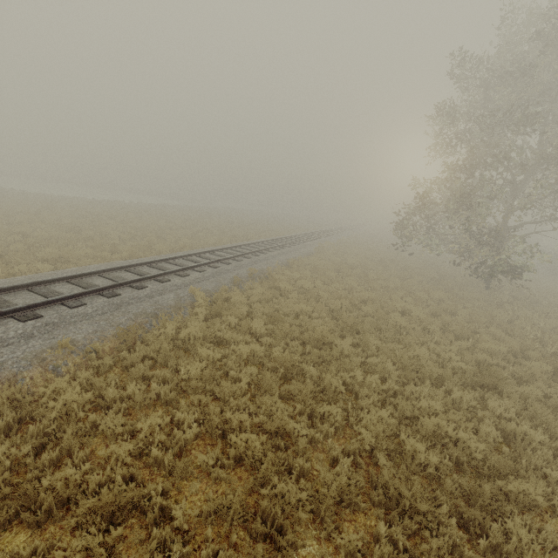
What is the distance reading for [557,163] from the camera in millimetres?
13945

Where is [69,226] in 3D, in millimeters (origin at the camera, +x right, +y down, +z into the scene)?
(-14244, -3583, 18953)

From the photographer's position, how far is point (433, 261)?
26.6 meters

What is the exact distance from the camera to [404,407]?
600 cm

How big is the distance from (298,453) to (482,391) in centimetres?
624

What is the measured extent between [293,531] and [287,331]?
5.34 meters

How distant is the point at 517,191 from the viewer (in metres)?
18.3

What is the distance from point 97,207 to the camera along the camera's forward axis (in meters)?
28.1

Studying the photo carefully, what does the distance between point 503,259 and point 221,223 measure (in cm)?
2520

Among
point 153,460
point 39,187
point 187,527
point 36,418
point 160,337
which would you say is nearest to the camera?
point 187,527

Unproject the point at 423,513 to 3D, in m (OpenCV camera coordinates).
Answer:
(2.22, 3.61, 4.30)

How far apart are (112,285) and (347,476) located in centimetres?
847

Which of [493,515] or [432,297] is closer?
[493,515]

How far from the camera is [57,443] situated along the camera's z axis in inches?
175

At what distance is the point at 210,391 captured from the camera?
6180 mm

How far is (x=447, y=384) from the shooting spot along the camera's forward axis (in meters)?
7.59

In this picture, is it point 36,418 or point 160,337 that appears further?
point 160,337

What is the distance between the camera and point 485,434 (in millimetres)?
5688

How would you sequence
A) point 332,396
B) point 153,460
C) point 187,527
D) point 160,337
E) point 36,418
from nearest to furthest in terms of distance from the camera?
point 187,527 → point 153,460 → point 36,418 → point 332,396 → point 160,337

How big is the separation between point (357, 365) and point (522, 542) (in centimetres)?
442

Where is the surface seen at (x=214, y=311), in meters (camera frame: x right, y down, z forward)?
(-2.17, 1.11, 9.46)

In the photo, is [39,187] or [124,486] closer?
[124,486]
